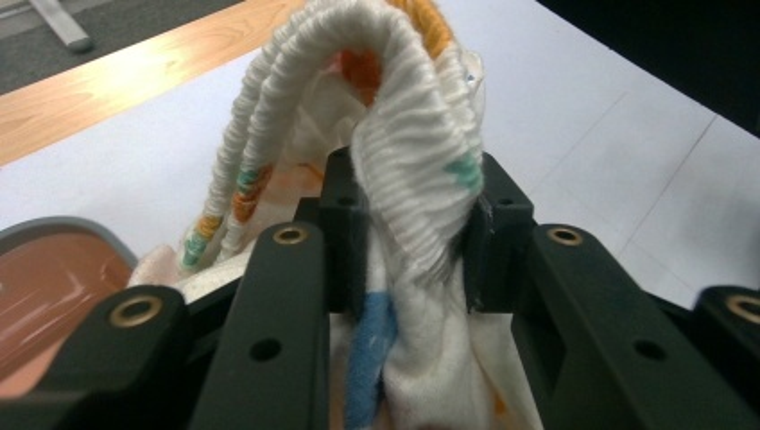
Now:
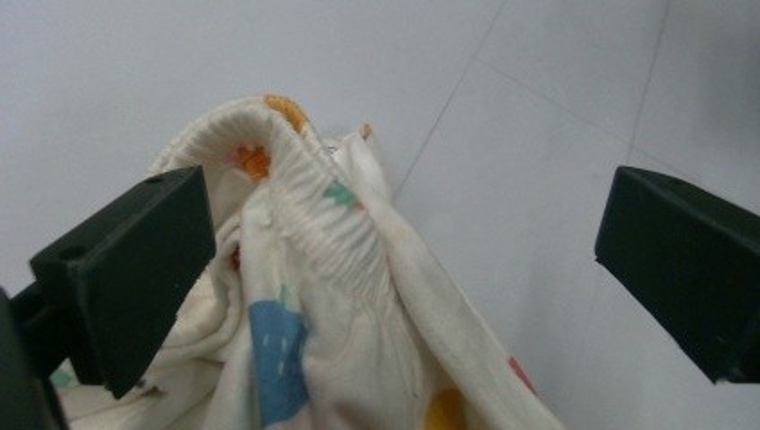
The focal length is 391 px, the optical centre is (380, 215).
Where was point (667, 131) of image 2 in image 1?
[656, 237]
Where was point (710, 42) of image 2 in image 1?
[703, 194]
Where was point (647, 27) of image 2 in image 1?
[661, 177]
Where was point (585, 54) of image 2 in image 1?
[615, 185]
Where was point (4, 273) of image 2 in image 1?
hidden
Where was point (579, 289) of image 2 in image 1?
hidden
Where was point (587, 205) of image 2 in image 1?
hidden
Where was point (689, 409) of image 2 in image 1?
hidden
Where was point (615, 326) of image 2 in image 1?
hidden
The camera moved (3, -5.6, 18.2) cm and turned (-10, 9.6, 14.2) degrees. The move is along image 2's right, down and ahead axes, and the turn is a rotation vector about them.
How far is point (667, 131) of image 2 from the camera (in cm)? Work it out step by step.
Same point in image 1: (656, 237)
Lens distortion: small
Without the rotation = (656, 237) rotated by (10, -9.6, -14.2) degrees = (561, 114)
Shift in x = 561 − 667 = -106 px
Pixels from centre = 561 − 380 = 181 px
Depth = (focal length × move right − pixels from centre × move ahead) / shift = (391 × 3 − 181 × 18.2) / (-106) = (1173 − 3294.2) / (-106) = -2121.2 / (-106) = 20.0 cm
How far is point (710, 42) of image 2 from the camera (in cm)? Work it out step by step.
Same point in image 1: (703, 194)
Lens distortion: small
Without the rotation = (703, 194) rotated by (10, -9.6, -14.2) degrees = (594, 65)
Shift in x = 594 − 710 = -116 px
Pixels from centre = 594 − 380 = 214 px
Depth = (focal length × move right − pixels from centre × move ahead) / shift = (391 × 3 − 214 × 18.2) / (-116) = (1173 − 3894.8) / (-116) = -2721.8 / (-116) = 23.5 cm
